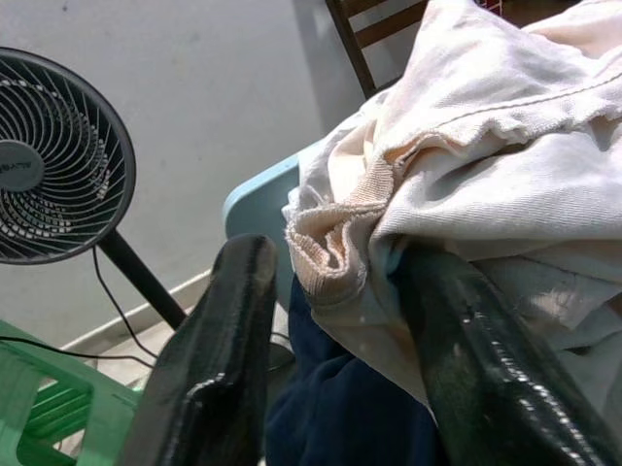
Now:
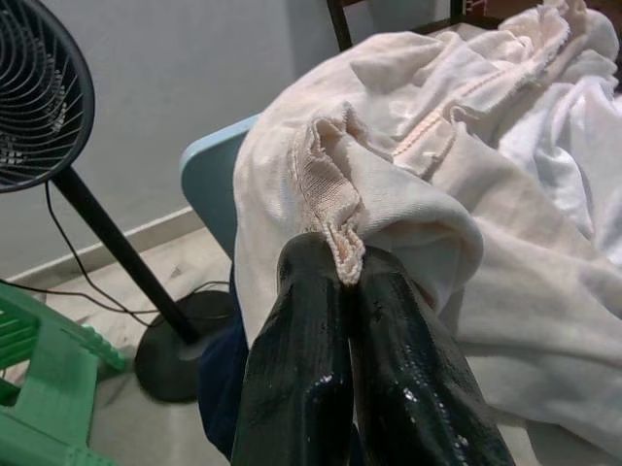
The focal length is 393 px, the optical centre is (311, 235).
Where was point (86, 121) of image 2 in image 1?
[129, 184]
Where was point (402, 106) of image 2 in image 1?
hidden
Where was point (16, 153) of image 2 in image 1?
[65, 222]
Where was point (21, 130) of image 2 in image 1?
[69, 199]
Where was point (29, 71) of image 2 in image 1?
[75, 144]
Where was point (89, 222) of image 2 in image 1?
[135, 283]
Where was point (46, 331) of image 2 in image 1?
[98, 398]
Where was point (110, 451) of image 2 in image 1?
out of view
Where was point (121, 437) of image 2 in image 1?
out of view
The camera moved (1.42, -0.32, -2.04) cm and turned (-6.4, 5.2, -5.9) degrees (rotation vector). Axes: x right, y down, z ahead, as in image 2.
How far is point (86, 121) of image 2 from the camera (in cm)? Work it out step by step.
In image 1: (129, 184)
Lens distortion: small
Corrected for the turn = (129, 184) rotated by (6.4, -5.2, 5.9) degrees = (88, 113)
Disparity in y = 113 − 121 = -8 px, too small to triangulate
Depth ≈ 52.9 cm
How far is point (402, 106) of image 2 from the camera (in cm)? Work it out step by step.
In image 1: hidden, so can't triangulate
Depth ≈ 17.9 cm
